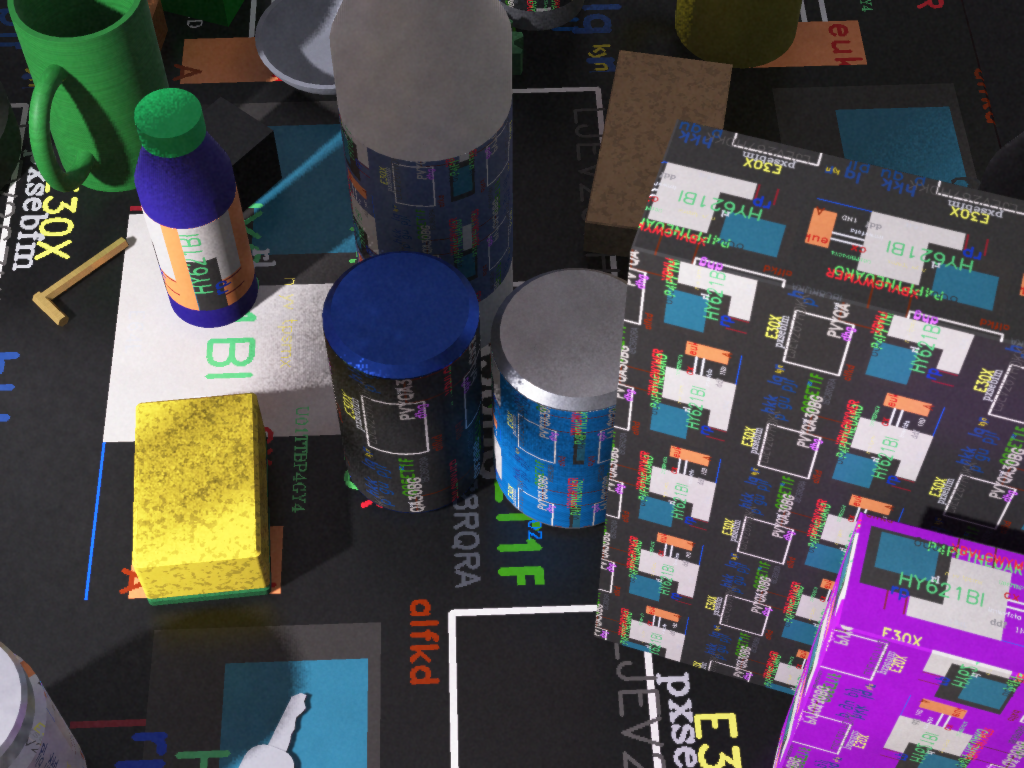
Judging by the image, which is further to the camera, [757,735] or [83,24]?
[83,24]

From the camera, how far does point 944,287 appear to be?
494 millimetres

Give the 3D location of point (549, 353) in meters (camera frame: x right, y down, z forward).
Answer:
(0.016, -0.013, 0.691)

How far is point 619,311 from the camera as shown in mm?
703

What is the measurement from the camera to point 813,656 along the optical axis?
61.1cm

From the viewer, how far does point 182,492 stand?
735mm

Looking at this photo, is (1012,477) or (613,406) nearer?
(1012,477)

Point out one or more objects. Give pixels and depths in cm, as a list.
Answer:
- mug (87,86): 81.5 cm
- hex key (73,279): 84.4 cm

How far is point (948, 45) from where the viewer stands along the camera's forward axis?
940 mm

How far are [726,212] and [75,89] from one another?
427 mm

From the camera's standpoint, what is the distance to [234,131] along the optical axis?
85.5 cm

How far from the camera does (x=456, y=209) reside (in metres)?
0.726

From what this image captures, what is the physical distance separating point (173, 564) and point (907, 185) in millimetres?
366

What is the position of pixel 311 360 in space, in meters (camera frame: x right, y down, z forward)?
(-0.100, -0.012, 0.822)

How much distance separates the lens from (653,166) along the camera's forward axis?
0.858m

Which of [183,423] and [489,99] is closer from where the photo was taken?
[489,99]

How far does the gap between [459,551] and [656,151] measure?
244mm

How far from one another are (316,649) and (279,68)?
1.134 ft
